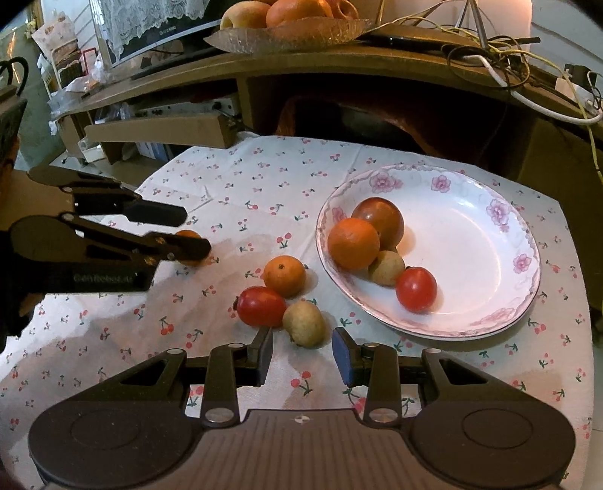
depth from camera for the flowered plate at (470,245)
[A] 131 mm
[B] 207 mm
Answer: B
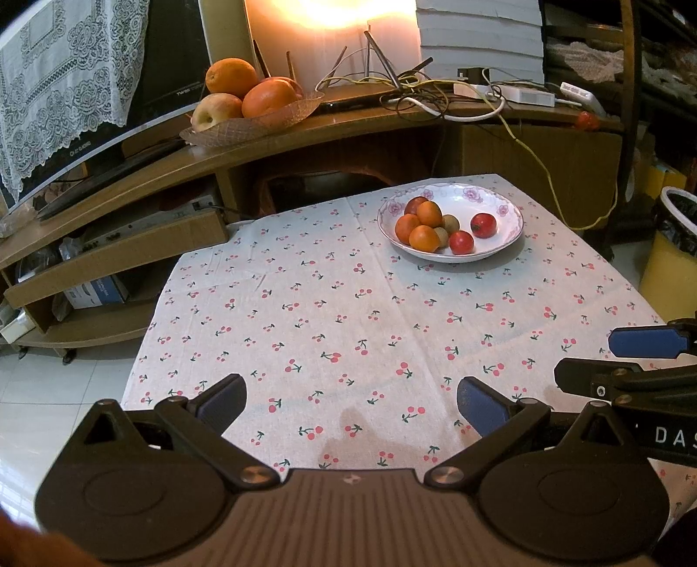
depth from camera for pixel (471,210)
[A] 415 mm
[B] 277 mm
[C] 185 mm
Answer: A
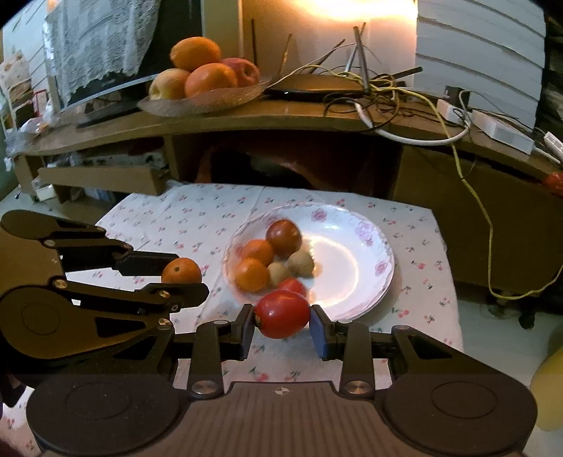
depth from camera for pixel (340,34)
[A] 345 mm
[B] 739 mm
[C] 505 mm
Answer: C
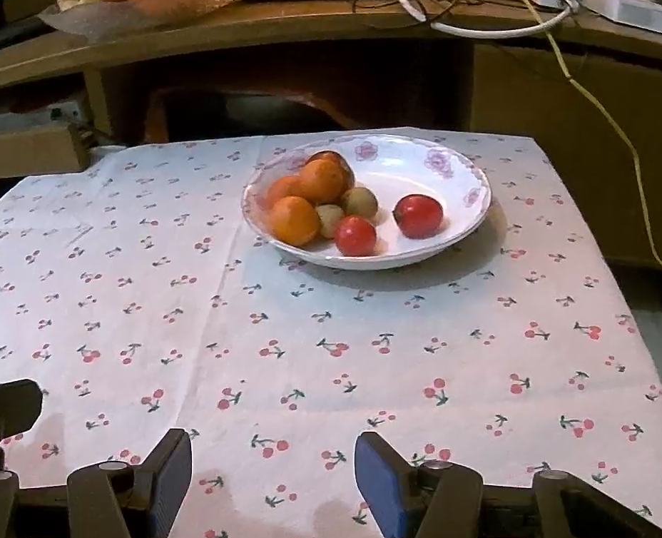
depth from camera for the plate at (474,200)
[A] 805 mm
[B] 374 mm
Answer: B
